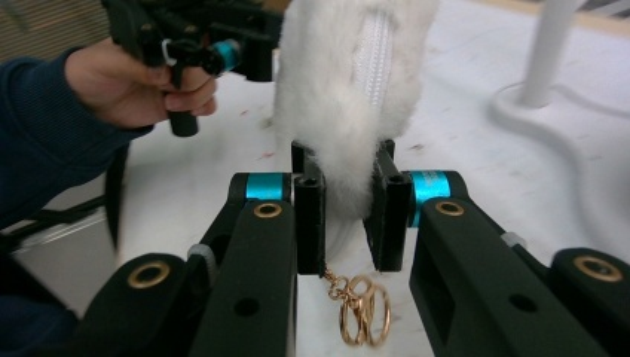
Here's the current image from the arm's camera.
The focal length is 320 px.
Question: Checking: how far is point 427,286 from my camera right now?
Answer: Around 0.081 m

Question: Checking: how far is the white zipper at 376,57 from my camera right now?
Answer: Around 0.102 m

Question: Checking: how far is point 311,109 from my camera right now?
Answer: Around 0.102 m

